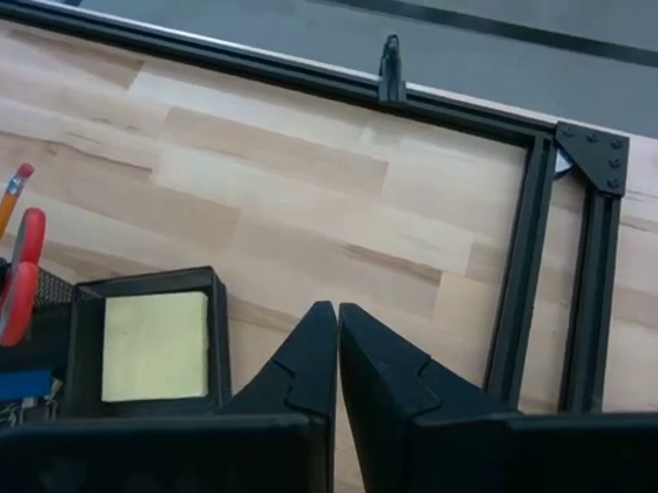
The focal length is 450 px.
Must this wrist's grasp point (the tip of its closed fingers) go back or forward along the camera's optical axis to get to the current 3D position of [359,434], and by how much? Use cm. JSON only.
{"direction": "back", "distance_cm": 2.2}

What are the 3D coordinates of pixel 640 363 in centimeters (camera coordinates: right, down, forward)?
(23.7, 8.9, 35.3)

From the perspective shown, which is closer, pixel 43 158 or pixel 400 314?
pixel 400 314

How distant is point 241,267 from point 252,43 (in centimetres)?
157.4

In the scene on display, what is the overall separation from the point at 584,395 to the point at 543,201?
0.155 meters

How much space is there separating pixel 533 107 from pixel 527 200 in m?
1.419

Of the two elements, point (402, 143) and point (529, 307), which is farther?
point (402, 143)

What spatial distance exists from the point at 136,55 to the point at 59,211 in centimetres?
19.3

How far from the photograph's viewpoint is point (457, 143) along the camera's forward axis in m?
0.429

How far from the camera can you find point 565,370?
0.349 metres

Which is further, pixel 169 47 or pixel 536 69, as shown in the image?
pixel 536 69

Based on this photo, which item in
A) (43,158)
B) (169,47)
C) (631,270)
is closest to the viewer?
(631,270)

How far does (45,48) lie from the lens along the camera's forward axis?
472mm

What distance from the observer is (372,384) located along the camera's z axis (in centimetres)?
7.9

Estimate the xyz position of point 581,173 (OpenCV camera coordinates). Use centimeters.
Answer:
(21.9, -6.4, 39.8)

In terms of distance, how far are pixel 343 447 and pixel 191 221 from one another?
0.744 ft

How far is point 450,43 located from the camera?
1.736 metres

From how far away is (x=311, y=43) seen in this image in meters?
1.724

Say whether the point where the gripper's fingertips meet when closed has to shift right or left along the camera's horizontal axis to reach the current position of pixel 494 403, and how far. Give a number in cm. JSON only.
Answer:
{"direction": "right", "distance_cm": 1.9}

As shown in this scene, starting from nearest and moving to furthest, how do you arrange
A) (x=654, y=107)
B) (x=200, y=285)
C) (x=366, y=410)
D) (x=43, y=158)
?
(x=366, y=410), (x=200, y=285), (x=43, y=158), (x=654, y=107)

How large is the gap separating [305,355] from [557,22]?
2.125 meters

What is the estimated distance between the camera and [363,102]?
0.440 metres

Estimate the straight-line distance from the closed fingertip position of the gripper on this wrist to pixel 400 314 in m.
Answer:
0.265

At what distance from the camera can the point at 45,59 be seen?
466 mm

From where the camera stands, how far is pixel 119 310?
0.341m

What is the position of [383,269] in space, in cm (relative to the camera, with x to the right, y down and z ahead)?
(4.5, 1.9, 38.1)

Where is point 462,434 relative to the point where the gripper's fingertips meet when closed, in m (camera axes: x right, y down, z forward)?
(0.010, 0.002, -0.061)
